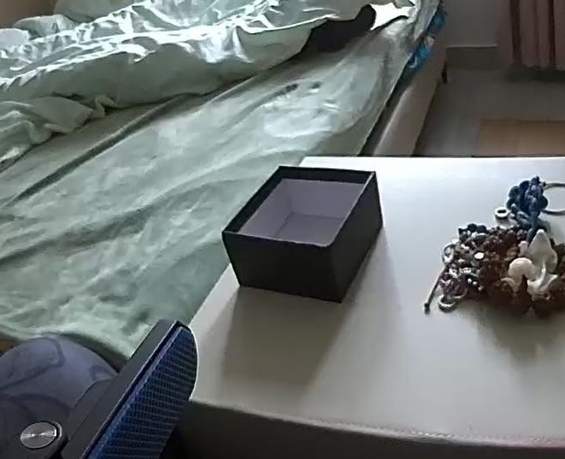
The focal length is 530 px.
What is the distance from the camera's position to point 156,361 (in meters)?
0.103

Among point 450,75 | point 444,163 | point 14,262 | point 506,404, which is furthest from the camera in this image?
point 450,75

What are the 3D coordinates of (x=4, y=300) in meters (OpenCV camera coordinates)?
(-0.334, 0.089, 0.562)

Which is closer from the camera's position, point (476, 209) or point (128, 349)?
point (128, 349)

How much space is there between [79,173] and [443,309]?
625 millimetres

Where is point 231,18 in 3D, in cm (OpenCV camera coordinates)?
(-15.9, -57.5, 137.6)

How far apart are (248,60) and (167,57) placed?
0.529 ft

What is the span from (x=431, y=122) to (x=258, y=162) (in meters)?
1.107

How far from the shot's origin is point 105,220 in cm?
64.8

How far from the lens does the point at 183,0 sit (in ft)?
4.675

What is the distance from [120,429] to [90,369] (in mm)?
325

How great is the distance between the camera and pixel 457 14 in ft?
5.958

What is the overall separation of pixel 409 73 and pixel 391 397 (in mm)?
1079

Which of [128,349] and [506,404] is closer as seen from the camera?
[506,404]

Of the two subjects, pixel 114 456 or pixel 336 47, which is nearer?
pixel 114 456

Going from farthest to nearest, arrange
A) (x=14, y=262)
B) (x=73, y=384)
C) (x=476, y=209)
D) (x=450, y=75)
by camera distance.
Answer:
(x=450, y=75) → (x=14, y=262) → (x=476, y=209) → (x=73, y=384)

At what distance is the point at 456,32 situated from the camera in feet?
6.106

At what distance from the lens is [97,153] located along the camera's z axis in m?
0.856

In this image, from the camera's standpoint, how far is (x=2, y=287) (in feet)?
1.930

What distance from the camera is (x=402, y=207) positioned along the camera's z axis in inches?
20.73

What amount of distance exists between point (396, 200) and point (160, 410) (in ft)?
1.526

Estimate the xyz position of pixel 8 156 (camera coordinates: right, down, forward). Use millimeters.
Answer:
(-563, -129, 959)

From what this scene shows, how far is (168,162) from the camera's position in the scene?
0.750 m
